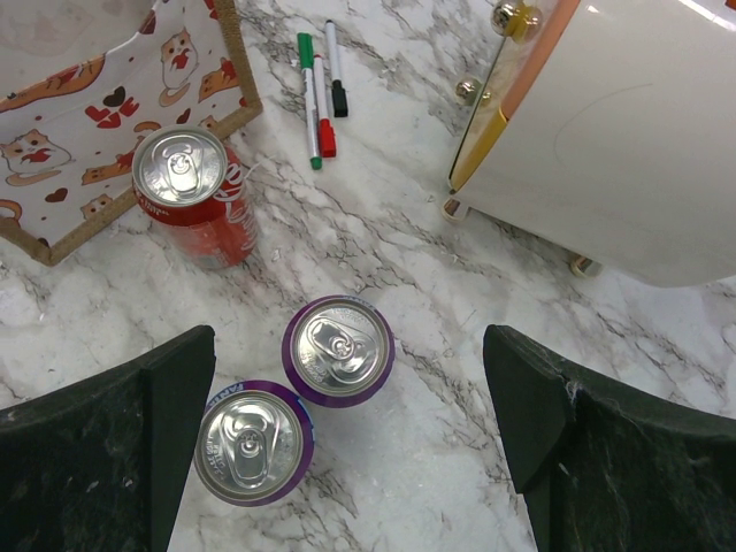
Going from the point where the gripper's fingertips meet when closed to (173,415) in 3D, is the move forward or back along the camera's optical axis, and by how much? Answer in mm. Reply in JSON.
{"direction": "back", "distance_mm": 34}

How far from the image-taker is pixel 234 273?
36.7 cm

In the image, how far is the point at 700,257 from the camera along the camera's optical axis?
0.26 m

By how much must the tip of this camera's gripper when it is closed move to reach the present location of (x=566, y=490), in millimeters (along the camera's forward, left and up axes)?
(-58, -47, -25)

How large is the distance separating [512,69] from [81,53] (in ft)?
1.26

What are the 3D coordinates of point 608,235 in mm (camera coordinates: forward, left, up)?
(279, -148, 27)

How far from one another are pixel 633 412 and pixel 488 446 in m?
0.30

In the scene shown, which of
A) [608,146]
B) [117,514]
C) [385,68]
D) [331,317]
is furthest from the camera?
[385,68]

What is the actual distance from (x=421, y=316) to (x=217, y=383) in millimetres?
168

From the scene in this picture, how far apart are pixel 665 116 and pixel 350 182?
0.819 ft

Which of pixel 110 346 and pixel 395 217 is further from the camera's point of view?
pixel 395 217

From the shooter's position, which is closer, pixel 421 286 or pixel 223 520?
pixel 223 520

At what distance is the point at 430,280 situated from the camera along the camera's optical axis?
0.39 m

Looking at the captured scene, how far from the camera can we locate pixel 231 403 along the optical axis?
0.24 meters

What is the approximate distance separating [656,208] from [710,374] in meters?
0.24

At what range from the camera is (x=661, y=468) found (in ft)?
0.20

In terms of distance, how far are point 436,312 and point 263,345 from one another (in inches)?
5.60

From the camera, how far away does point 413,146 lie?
16.41 inches

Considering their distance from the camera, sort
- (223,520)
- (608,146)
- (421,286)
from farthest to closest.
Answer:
(421,286) > (223,520) > (608,146)

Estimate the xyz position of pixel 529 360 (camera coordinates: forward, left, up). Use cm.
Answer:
(11.0, -3.9, -2.0)

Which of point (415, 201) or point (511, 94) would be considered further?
point (415, 201)

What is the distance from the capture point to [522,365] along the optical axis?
11.4cm

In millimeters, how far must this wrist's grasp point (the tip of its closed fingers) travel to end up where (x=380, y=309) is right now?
224

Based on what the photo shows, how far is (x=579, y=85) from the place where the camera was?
0.20 m

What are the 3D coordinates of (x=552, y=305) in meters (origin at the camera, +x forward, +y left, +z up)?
(0.391, -0.158, -0.024)

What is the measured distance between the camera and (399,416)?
1.154 ft

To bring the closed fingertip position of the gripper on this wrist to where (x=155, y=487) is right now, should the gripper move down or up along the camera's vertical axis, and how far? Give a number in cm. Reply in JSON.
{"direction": "down", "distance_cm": 3.1}
